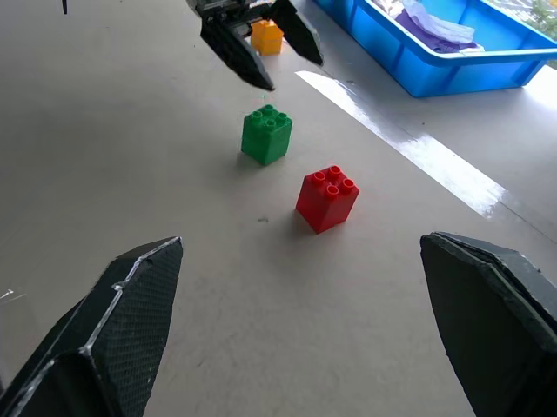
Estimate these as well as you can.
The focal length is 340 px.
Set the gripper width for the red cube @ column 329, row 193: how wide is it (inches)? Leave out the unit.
1.8

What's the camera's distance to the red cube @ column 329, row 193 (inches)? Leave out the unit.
9.4

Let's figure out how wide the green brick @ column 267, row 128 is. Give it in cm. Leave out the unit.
4.0

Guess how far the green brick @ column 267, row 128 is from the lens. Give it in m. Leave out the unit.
0.275

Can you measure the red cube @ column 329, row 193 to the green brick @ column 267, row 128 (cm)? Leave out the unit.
7.9

